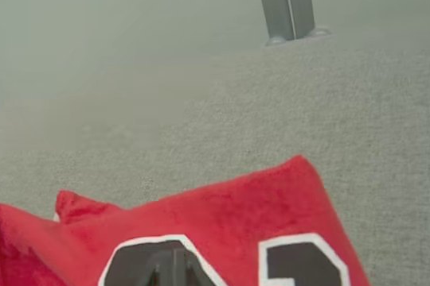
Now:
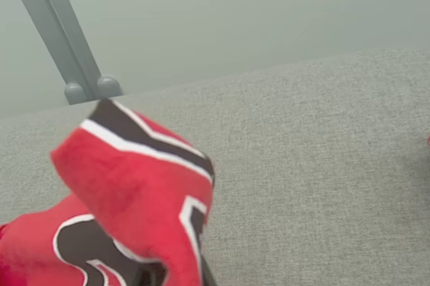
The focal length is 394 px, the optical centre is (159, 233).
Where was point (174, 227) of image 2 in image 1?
moved
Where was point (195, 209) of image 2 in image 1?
moved
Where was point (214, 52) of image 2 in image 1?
out of view
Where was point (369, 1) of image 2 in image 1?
out of view
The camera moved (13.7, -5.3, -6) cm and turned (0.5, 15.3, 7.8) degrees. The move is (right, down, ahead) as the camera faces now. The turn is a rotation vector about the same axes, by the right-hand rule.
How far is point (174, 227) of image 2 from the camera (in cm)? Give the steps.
Same point in image 1: it moved, so can't triangulate
Depth by eye: about 7.8 cm
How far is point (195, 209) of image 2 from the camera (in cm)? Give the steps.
Same point in image 1: it moved, so can't triangulate
Depth by eye: about 8.6 cm
